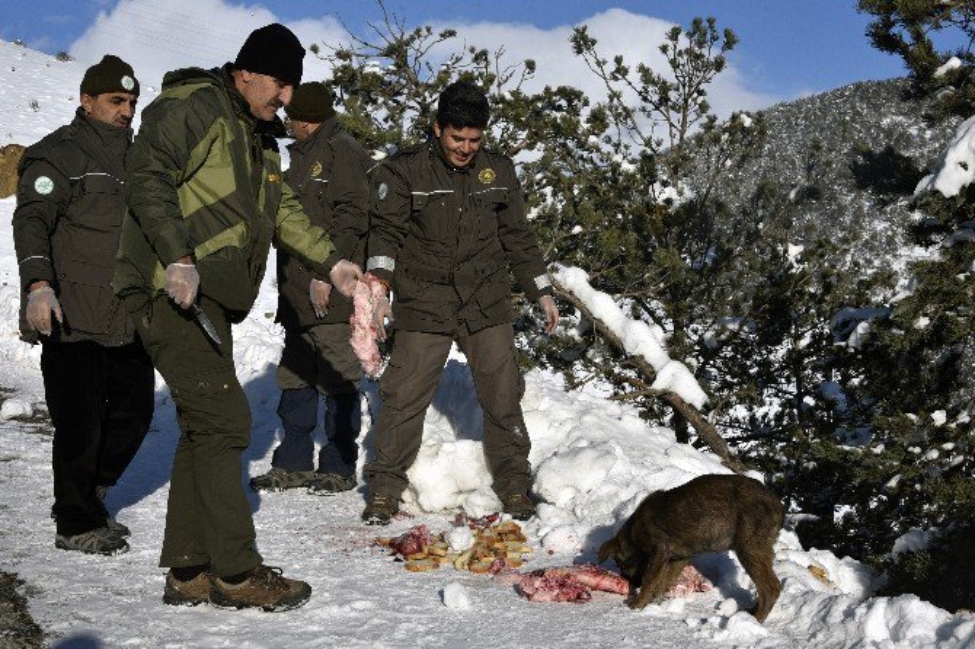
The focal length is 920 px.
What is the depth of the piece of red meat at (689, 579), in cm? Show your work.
Edge pixels: (668, 589), (712, 588)
Physical span ≈ 20.1 cm
Apparent span = √((712 - 668)² + (589 - 588)²) = 44 px
Distance from the camera = focal length · physical span / apparent span = 920 · 20.1 / 44 = 420.3 cm
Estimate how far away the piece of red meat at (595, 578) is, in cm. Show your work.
Edge pixels: (561, 569), (629, 585)
Physical span ≈ 32.1 cm
Apparent span = √((629 - 561)² + (585 - 569)²) = 70 px
Distance from the camera = focal length · physical span / apparent span = 920 · 32.1 / 70 = 421.9 cm
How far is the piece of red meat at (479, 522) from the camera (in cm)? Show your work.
Edge pixels: (454, 519), (500, 519)
Physical span ≈ 25.9 cm
Apparent span = 500 - 454 = 46 px
Distance from the camera = focal length · physical span / apparent span = 920 · 25.9 / 46 = 518.0 cm
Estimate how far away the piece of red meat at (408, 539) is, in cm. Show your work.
Edge pixels: (392, 553), (431, 532)
Physical span ≈ 22.4 cm
Apparent span = √((431 - 392)² + (553 - 532)²) = 44 px
Distance from the camera = focal length · physical span / apparent span = 920 · 22.4 / 44 = 468.4 cm
